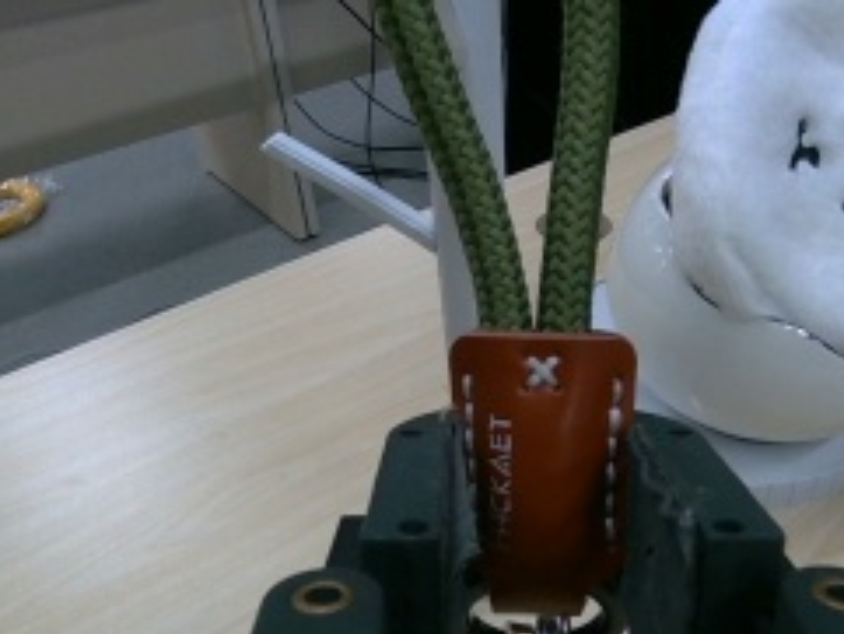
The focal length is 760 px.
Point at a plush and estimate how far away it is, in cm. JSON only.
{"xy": [842, 113], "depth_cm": 27.6}
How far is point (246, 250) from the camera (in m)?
1.787
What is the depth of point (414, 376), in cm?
38.5
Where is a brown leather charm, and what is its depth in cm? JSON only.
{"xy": [544, 383], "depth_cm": 9.6}
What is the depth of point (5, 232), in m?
1.870
